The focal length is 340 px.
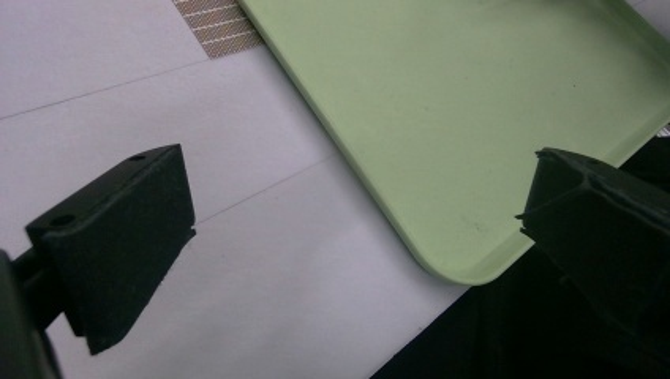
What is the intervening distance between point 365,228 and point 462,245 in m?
0.059

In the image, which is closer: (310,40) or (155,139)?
(155,139)

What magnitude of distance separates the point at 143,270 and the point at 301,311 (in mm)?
105

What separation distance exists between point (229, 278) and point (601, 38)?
406 mm

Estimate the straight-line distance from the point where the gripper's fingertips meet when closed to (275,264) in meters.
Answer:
0.083

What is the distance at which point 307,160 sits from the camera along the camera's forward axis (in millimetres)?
200

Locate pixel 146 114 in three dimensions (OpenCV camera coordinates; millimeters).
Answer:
(-102, -41, 184)

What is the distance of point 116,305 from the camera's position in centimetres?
6.4

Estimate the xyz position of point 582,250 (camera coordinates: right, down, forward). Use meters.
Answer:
(0.052, 0.013, 0.071)

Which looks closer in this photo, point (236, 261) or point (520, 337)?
point (236, 261)

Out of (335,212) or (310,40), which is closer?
(335,212)

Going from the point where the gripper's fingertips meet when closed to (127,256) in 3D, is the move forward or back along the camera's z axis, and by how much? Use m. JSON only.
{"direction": "back", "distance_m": 0.041}

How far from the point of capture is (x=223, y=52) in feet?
0.706

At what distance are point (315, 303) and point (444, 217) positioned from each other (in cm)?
9.3

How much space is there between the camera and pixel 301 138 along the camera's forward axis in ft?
0.673

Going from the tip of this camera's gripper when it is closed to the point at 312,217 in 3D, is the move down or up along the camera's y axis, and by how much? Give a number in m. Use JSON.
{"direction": "down", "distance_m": 0.019}

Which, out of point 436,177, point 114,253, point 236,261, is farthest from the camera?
point 436,177

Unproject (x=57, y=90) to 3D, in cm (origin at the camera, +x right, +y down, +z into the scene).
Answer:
(-14.4, -5.1, 17.6)

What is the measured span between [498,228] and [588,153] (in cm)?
12.0

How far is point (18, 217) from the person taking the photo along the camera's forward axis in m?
0.149

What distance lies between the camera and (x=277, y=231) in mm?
178

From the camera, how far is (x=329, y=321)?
16.7cm

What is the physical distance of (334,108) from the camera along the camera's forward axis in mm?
217

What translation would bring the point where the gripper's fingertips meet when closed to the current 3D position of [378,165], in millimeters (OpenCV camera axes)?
(21, -10, 101)

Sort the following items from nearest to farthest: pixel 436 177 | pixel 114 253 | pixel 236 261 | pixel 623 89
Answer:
pixel 114 253, pixel 236 261, pixel 436 177, pixel 623 89

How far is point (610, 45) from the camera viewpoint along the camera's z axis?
33.6 centimetres

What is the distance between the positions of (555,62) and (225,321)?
333 mm
